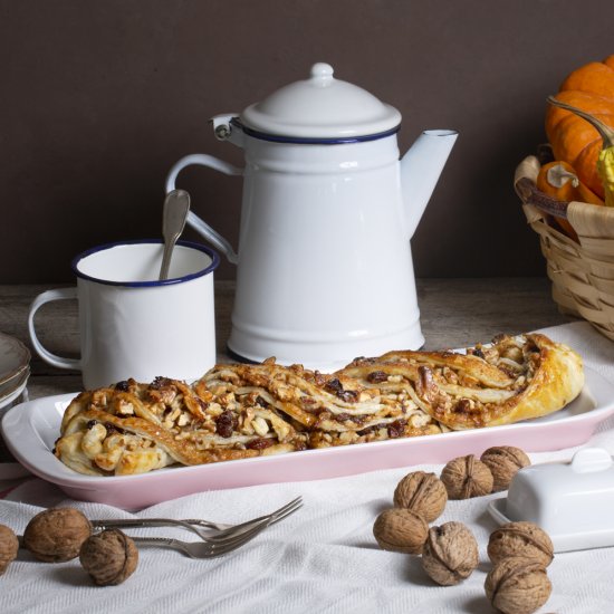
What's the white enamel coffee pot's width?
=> 8.1in
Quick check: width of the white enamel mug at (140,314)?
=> 3.5in
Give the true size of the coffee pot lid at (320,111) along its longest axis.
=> 4.1in
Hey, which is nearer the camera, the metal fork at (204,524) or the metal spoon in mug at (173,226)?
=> the metal fork
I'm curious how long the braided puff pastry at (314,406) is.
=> 12.3in
